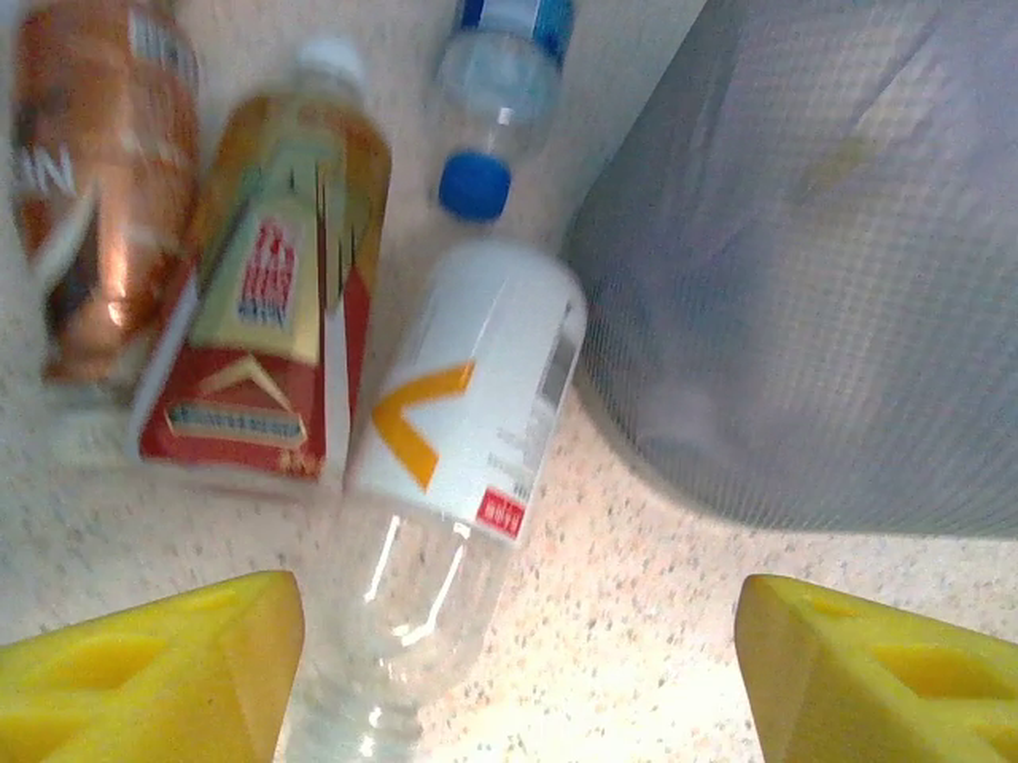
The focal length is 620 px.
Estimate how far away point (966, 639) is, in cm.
7.0
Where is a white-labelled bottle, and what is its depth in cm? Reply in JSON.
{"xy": [436, 512], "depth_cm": 19.1}
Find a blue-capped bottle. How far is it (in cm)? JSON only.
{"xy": [500, 64], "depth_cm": 26.7}
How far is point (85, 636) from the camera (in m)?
0.070
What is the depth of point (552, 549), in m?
0.262
